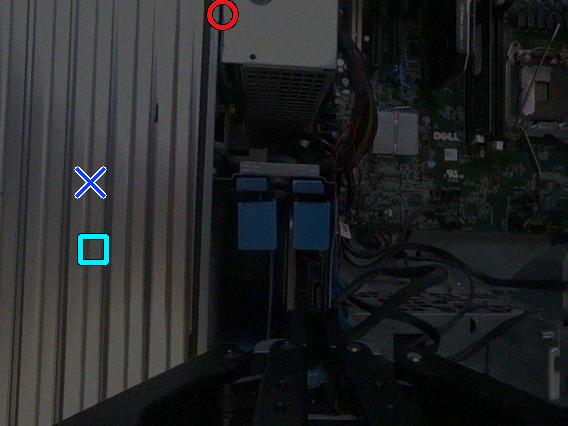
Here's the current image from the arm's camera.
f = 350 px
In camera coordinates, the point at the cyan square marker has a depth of 32.4 centimeters.
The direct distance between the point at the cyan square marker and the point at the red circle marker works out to 24.3 centimeters.
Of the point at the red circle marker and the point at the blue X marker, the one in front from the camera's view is the point at the red circle marker.
